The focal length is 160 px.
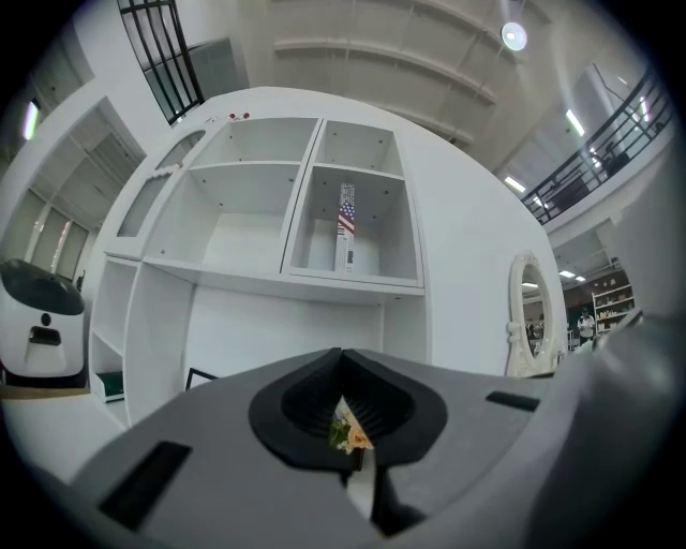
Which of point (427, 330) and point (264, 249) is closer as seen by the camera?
point (427, 330)

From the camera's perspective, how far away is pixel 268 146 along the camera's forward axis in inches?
22.68

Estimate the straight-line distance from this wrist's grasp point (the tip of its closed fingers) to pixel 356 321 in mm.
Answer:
419

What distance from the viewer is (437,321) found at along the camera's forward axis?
0.545 metres

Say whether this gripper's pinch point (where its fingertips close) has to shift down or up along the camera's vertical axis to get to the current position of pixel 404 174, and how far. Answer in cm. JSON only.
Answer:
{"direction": "up", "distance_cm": 33.4}

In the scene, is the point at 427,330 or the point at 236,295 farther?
the point at 236,295

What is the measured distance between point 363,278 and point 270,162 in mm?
401

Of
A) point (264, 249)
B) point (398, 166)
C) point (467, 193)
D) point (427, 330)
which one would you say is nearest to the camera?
point (427, 330)

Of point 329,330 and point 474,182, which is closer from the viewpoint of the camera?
point 329,330

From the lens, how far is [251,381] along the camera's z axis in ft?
0.199

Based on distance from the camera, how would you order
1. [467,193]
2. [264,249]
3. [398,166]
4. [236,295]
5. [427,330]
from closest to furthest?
1. [427,330]
2. [398,166]
3. [236,295]
4. [264,249]
5. [467,193]

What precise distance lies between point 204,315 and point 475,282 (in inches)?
43.87

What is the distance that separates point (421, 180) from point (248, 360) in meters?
1.146

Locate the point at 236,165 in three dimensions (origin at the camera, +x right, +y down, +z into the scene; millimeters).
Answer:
(-307, -308, 365)

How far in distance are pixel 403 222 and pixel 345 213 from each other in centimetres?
15.5

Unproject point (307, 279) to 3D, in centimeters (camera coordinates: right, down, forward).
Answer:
(-6.5, 1.3, 28.6)

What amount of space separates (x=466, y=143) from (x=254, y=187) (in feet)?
19.178

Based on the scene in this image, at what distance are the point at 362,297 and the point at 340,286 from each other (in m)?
0.104

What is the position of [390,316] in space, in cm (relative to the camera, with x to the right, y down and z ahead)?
(14.1, 13.3, 46.0)

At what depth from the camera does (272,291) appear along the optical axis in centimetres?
40.0

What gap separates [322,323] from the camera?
0.502 meters

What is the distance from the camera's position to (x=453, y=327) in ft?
1.785

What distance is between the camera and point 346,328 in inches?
19.86

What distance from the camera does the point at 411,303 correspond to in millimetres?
353

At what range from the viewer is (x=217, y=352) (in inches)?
16.98

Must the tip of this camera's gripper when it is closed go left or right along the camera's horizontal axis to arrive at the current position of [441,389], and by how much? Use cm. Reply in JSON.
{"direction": "right", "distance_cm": 3.3}

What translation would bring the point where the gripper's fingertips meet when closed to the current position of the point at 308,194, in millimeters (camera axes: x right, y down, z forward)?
(-96, -249, 269)
